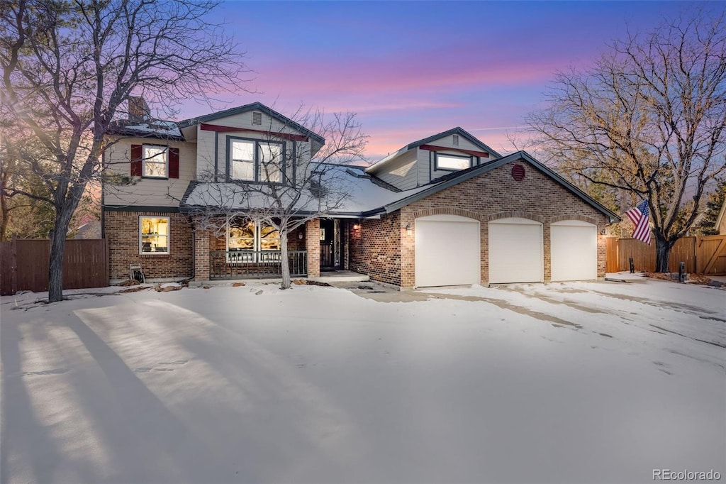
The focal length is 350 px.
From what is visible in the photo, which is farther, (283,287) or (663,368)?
(283,287)

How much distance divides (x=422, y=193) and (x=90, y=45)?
10.1 meters

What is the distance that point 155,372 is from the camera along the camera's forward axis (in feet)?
14.1

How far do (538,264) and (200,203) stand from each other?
12797 mm

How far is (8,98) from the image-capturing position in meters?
8.16

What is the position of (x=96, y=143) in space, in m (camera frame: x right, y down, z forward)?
(-7.28, -2.68, 9.42)

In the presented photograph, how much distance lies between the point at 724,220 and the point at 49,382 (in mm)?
35617

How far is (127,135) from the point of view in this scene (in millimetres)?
12836

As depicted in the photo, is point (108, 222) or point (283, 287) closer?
point (283, 287)

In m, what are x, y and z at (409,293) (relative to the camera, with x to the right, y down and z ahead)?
(1.49, 1.65, 11.09)

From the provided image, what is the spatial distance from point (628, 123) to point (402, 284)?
15033 millimetres

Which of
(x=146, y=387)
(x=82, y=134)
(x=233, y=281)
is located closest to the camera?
(x=146, y=387)

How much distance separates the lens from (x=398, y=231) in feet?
39.4

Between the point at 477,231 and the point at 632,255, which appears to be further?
the point at 632,255

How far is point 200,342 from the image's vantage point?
550cm

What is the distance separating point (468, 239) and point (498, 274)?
72.2 inches

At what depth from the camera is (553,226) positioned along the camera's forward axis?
1396cm

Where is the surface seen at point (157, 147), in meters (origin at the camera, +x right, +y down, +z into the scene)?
(-8.16, -3.76, 13.73)

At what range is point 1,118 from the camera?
7816mm

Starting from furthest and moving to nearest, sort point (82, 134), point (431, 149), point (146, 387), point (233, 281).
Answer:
point (431, 149) → point (233, 281) → point (82, 134) → point (146, 387)

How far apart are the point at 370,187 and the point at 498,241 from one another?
6.64 meters

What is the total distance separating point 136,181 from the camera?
39.2 ft

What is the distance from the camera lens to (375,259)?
45.4 feet
